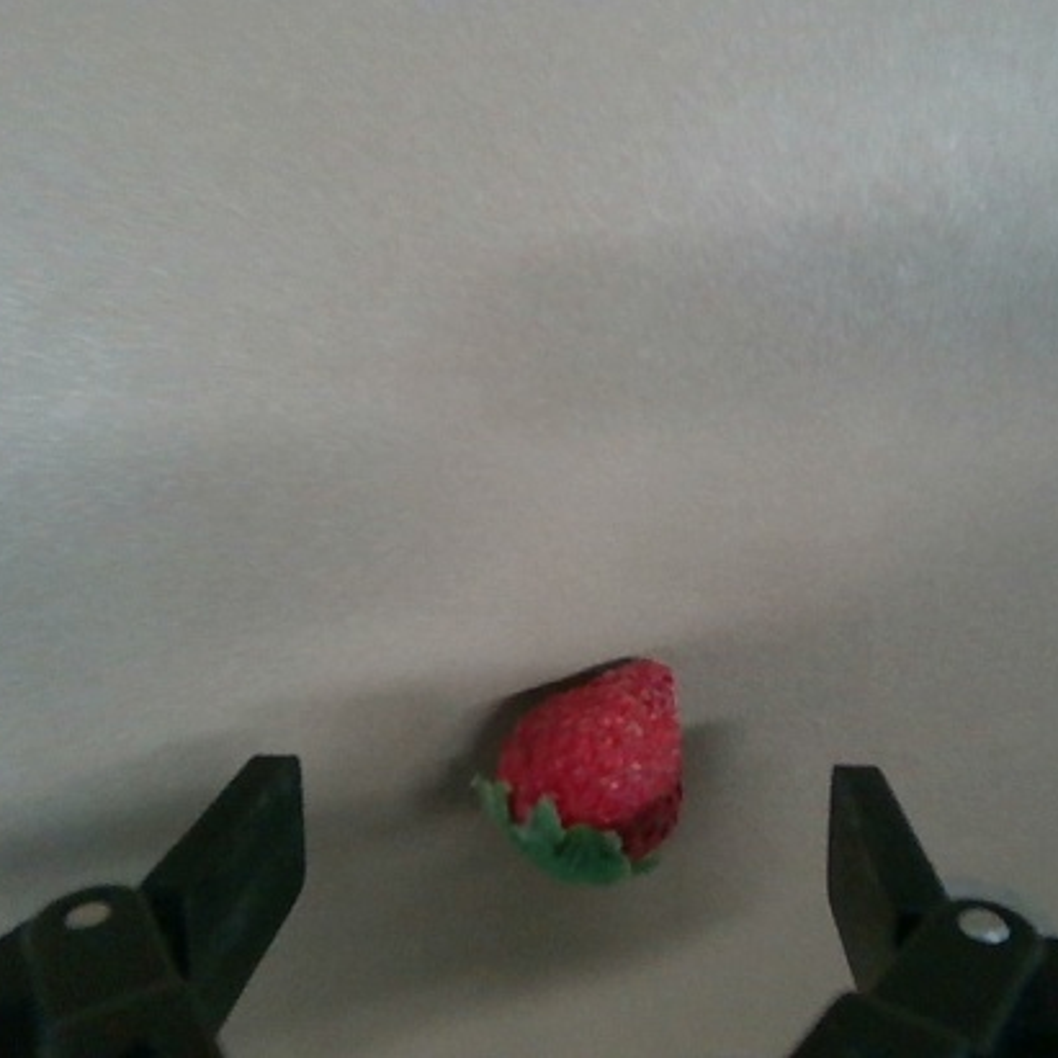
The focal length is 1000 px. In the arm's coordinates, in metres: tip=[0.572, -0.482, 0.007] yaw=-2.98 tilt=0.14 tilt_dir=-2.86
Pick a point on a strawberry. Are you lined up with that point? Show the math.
Strawberry: at (583, 788)
Spot straight below the gripper: (565, 828)
Offset right in the image ≈ 0.002 m
Offset up in the image ≈ 0.012 m
Image right, in the arm's axes = (cos(yaw), sin(yaw)) = (cos(-2.98), sin(-2.98)) = (-0.987, -0.161)
Image up, in the arm's axes = (-sin(yaw), cos(yaw)) = (0.161, -0.987)
Move = offset right × image right + offset up × image up = 0.002 × (-0.987, -0.161) + 0.012 × (0.161, -0.987) = (0.000, -0.012) m
New position = tip + move = (0.572, -0.482) + (0.000, -0.012) = (0.572, -0.494) m
Distance to move = √(0.000² + (-0.012)²) = 0.012 m
Lined up (within 0.02 m)? 0.012 < 0.02, so yes
